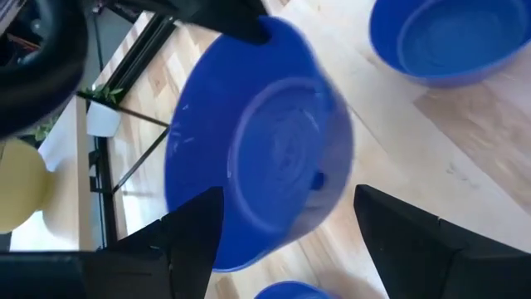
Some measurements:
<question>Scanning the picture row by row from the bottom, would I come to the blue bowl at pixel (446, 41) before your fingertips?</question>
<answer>no</answer>
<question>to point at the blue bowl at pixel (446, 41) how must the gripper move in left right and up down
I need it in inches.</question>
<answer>right 6.0in, up 2.7in</answer>
